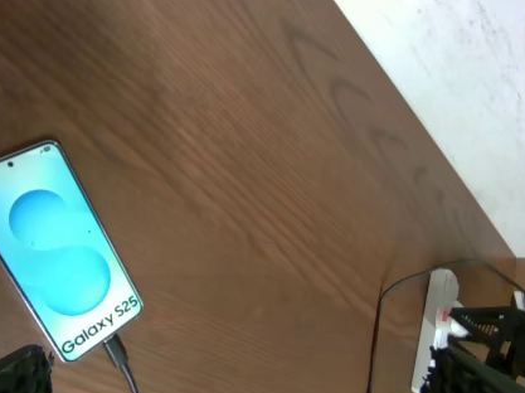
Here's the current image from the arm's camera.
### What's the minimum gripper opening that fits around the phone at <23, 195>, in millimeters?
68 millimeters

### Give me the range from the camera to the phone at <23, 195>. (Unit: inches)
10.5 inches

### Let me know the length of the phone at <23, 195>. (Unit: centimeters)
14.2 centimeters

